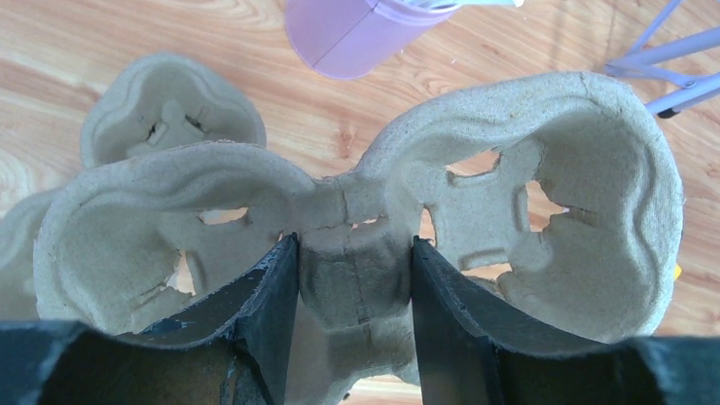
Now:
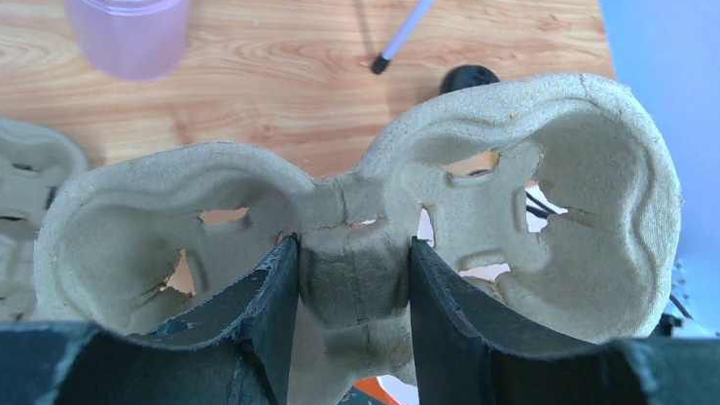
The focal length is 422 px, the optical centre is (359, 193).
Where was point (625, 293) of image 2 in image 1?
moved
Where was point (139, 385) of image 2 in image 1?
on the gripper
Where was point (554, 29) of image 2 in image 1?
out of view
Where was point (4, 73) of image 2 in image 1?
[209, 18]
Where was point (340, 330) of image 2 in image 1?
moved
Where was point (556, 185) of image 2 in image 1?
moved
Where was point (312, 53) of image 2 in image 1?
hidden
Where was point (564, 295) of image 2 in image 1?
moved
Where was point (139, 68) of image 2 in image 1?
[338, 65]
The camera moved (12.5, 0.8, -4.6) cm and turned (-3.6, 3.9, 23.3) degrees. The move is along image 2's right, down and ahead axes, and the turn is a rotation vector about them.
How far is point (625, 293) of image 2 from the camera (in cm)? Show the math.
Match in image 1: it moved, so can't triangulate
Depth ≈ 14.5 cm
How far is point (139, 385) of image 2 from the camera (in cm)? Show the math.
Match in image 1: it moves with the camera, so can't triangulate
Depth ≈ 3.9 cm
